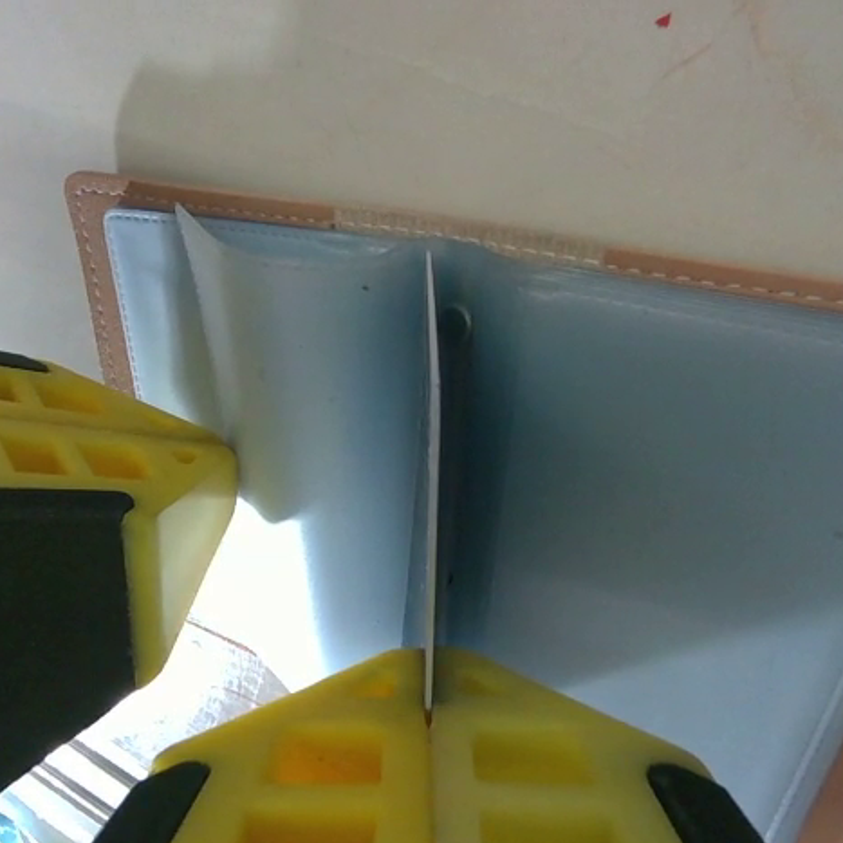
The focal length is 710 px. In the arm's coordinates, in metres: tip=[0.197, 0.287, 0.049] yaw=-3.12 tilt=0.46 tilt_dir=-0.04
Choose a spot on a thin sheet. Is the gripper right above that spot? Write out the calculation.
Thin sheet: pixel (434, 435)
Going straight down, the gripper lands at: (513, 561)
Error right in the image: about -0.009 m
Error up in the image: about 0.027 m
Image right, in the arm's axes = (cos(yaw), sin(yaw)) = (cos(-3.12), sin(-3.12)) = (-1.000, -0.022)
Image up, in the arm's axes = (-sin(yaw), cos(yaw)) = (0.022, -1.000)
Move = error right * image right + error up * image up = -0.009 * (-1.000, -0.022) + 0.027 * (0.022, -1.000) = (0.010, -0.027) m
Target = tip + move = (0.197, 0.287) + (0.010, -0.027) = (0.207, 0.260) m
Distance to move = sqrt(0.010^2 + (-0.027)^2) = 0.029 m
Lined up (within 0.02 m)? 0.029 >= 0.02, so no
